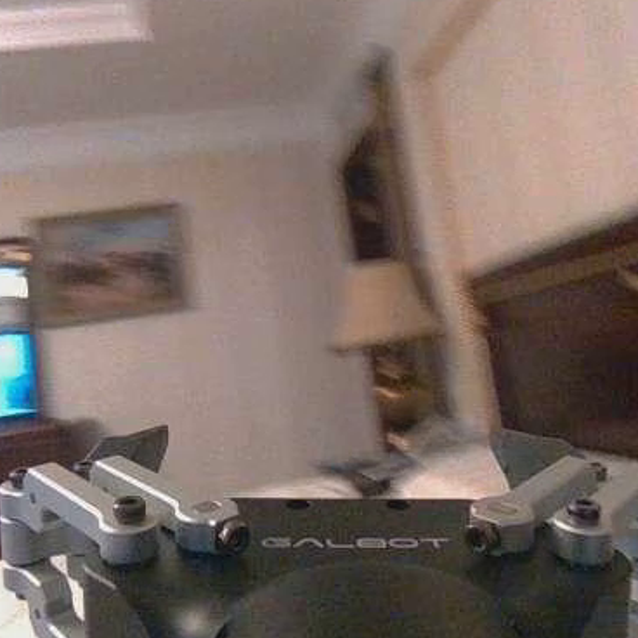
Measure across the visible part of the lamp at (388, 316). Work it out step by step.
Physical span ≈ 53.8 cm
Opposite edges: (376, 402), (397, 262)
Span in the image = √((397 − 376)² + (402 − 262)²) = 142 px
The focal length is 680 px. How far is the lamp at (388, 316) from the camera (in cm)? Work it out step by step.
Depth = focal length × physical span / span in the image = 680 × 53.8 / 142 = 257.6 cm
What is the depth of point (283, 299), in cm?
382.4
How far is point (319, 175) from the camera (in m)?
3.961
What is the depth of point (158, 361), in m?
3.670
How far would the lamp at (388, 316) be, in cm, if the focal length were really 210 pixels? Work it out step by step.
Depth = focal length × physical span / span in the image = 210 × 53.8 / 142 = 79.6 cm
